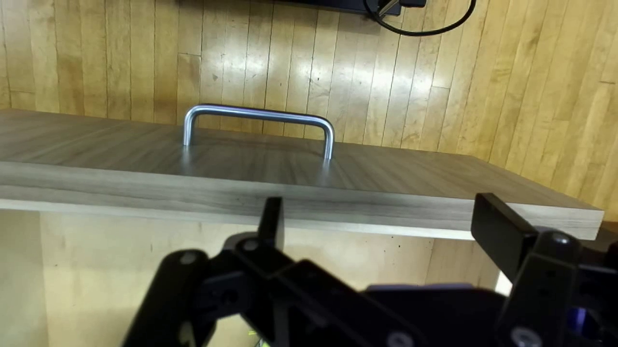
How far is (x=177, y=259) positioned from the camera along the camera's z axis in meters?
0.106

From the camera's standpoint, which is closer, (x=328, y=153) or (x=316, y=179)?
(x=316, y=179)

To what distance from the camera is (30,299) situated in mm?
311

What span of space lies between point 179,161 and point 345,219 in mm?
94

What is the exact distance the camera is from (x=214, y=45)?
937 millimetres

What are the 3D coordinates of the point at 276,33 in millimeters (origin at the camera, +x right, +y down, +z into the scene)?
(-94, -377, 948)

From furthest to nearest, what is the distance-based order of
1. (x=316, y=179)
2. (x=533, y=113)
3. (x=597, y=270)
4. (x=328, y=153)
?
(x=533, y=113) > (x=328, y=153) > (x=316, y=179) > (x=597, y=270)

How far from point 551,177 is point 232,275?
4.282ft

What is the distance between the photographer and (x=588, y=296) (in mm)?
114

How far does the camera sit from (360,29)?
3.179 feet

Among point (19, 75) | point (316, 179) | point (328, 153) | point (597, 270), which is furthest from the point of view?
point (19, 75)

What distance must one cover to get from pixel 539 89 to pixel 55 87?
1.344 meters

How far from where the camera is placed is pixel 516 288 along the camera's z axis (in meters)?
0.088

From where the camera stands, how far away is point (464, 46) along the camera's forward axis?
1.006 m

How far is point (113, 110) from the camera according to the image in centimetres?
94.7

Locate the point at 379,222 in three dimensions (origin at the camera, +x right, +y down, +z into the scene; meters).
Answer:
(0.036, 0.026, 0.188)

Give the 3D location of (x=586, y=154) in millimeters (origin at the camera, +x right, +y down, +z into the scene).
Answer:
(881, -60, 1135)

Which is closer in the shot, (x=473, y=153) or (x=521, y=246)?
(x=521, y=246)

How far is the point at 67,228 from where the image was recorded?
322 mm

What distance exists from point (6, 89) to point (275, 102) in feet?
2.214

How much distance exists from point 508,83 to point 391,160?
975 millimetres

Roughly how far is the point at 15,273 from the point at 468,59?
108.3 centimetres

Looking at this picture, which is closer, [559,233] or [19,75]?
[559,233]
